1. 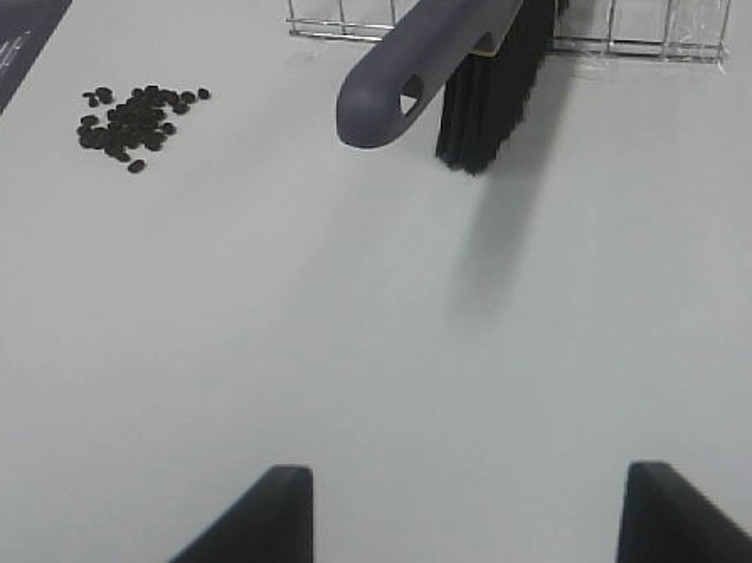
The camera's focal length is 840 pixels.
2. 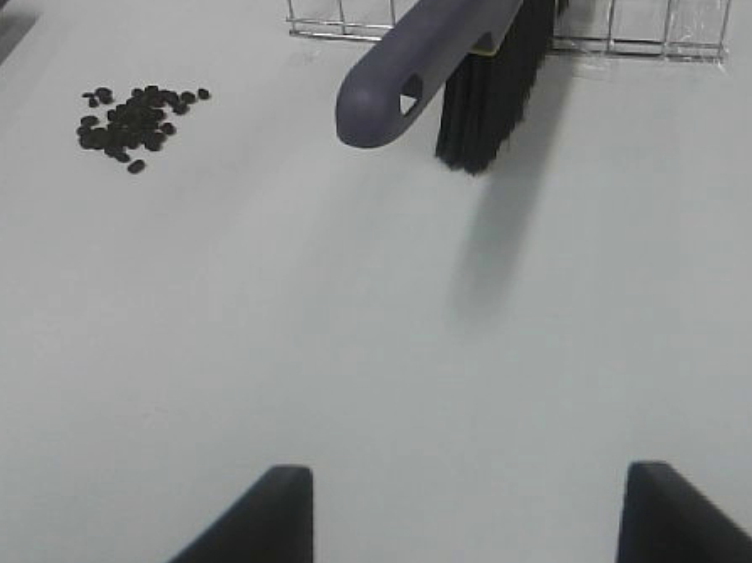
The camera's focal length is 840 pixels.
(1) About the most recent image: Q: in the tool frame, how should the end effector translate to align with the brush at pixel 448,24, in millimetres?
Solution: left: 1, up: 56
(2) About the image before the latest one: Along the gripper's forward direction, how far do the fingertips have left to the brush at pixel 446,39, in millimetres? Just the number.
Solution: 273
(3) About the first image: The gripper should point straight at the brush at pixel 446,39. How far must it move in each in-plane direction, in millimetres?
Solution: left: 2, up: 50
